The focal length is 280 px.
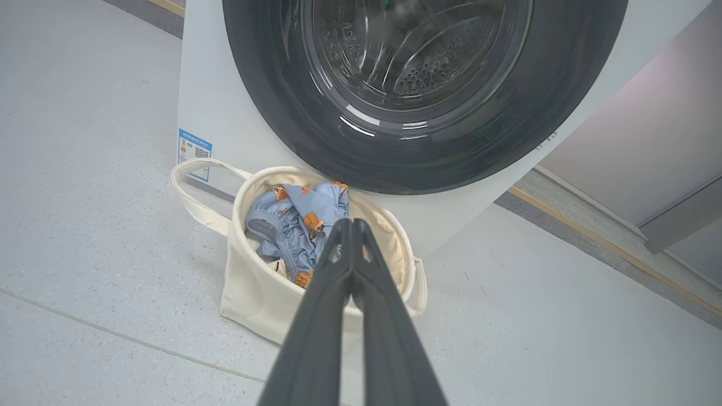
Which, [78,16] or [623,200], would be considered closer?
[78,16]

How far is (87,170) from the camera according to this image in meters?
0.56

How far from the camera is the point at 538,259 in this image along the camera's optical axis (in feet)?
3.70

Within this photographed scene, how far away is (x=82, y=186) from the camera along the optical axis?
53.1cm

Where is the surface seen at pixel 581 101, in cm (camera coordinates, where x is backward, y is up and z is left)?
(-36.2, 12.8, -29.6)

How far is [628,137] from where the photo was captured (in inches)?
53.80

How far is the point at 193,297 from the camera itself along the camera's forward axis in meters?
0.49

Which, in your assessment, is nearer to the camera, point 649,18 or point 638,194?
point 649,18

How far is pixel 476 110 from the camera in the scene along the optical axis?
42.4 centimetres

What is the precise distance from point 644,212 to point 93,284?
2.47 m

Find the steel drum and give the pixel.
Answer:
(417, 62)

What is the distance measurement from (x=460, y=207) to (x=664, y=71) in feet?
4.64

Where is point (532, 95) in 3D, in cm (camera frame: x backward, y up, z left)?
(-37.6, 14.0, -23.6)

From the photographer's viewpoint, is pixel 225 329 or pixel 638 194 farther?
pixel 638 194

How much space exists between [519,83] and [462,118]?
3.57 inches

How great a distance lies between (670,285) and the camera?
1.45 meters

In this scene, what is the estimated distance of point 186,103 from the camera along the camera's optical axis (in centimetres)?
50.6

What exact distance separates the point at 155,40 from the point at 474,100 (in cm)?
118.8
